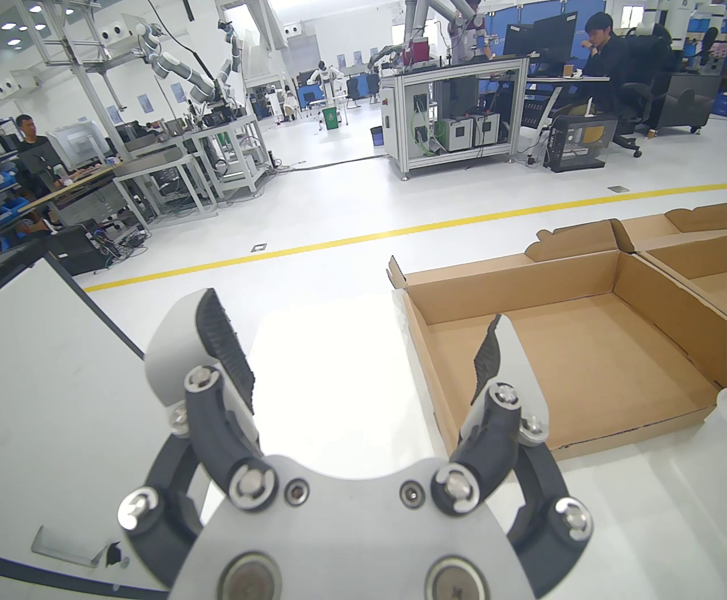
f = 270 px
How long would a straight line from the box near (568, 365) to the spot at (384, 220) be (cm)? 207.0
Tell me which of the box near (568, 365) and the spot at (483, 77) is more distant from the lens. spot at (483, 77)
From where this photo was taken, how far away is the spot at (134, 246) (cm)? 277.5
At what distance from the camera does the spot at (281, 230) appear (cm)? 244.7
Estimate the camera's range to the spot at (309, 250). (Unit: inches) 81.5
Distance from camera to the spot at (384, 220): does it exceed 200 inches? No
